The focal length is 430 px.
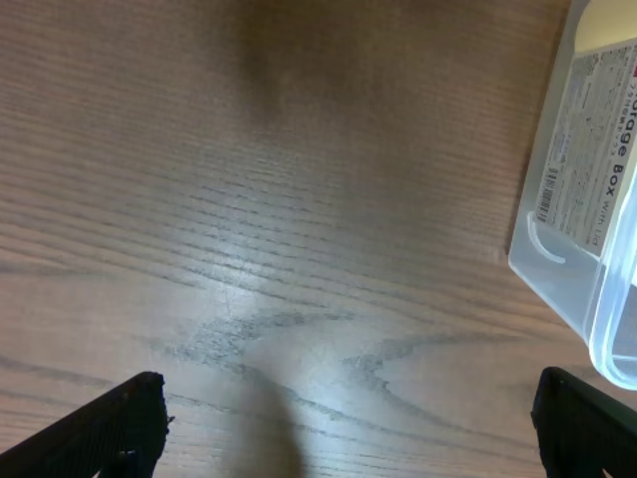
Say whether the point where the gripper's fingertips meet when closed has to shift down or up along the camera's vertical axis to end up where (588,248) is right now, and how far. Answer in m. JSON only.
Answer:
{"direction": "up", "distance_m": 0.030}

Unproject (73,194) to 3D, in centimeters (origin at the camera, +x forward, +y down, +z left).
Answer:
(22.3, -2.2, 12.3)

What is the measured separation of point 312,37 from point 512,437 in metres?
0.28

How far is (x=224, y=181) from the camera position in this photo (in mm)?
225

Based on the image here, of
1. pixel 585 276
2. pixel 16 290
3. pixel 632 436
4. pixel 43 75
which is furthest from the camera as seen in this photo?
pixel 16 290

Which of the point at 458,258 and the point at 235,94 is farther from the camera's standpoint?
the point at 458,258

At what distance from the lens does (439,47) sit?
8.32 inches

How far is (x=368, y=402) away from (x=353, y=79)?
190mm

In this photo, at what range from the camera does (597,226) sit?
0.514ft

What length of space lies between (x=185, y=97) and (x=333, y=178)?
0.272 feet

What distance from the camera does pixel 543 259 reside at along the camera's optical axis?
0.666 ft

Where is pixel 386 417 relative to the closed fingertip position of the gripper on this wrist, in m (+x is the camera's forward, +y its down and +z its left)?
(0.176, 0.080, -0.039)

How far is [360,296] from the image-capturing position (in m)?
0.25

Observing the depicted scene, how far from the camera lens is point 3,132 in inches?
8.40

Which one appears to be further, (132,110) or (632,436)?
(132,110)

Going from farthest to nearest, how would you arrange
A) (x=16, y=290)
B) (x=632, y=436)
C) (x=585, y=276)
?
(x=16, y=290)
(x=585, y=276)
(x=632, y=436)

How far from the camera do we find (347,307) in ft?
0.82

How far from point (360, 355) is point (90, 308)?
0.15 metres

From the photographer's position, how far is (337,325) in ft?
0.83

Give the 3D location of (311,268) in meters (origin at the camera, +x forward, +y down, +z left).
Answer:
(0.241, 0.017, 0.004)

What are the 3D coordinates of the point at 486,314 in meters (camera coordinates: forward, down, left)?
(0.254, 0.045, -0.101)

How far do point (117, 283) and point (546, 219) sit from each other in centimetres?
22.3

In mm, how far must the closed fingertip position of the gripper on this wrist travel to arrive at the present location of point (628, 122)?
140

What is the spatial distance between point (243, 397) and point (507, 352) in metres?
0.17

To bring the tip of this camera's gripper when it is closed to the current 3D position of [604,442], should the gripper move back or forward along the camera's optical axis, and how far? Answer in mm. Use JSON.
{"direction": "back", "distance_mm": 28}

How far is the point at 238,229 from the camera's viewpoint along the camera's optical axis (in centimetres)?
23.3

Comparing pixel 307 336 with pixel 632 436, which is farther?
pixel 307 336
